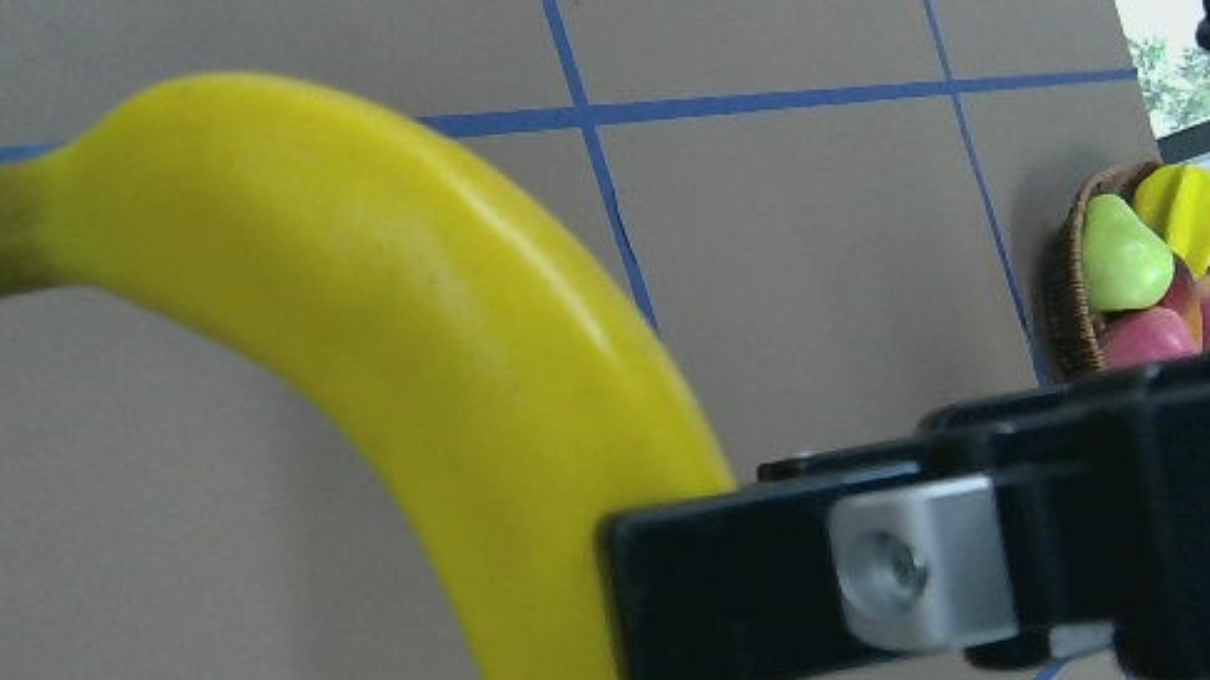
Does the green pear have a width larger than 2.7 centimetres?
Yep.
